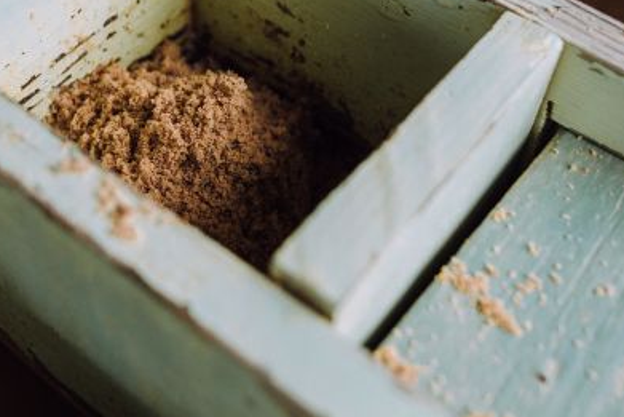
If you stretched a string from the pile of brown sand at <205, 144> straight to the weathered wooden plank at <420, 181>, how long would it be in m? Number only. 0.177
Which of these is closer to the viewer: the weathered wooden plank at <420, 181> or the pile of brown sand? weathered wooden plank
